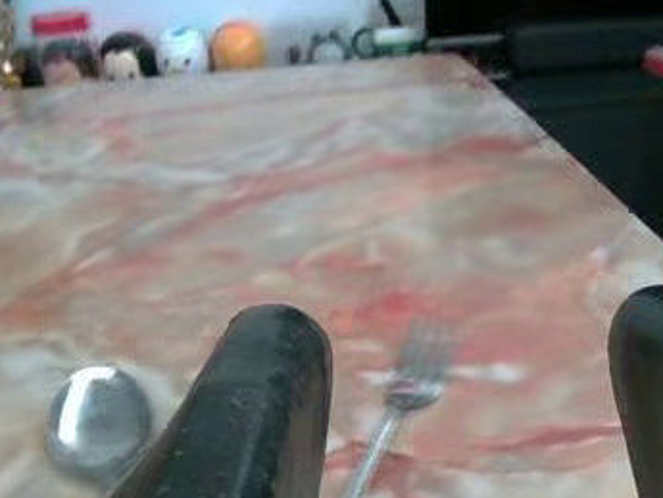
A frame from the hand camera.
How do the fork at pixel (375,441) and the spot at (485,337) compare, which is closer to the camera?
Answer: The fork at pixel (375,441).
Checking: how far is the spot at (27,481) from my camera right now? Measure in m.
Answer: 0.318 meters.
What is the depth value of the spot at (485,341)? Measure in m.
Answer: 0.374 meters.
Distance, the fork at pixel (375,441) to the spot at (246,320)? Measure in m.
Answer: 0.226 meters.
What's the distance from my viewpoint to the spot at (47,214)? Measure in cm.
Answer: 58.9 centimeters.
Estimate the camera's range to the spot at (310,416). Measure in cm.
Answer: 8.9 centimeters.
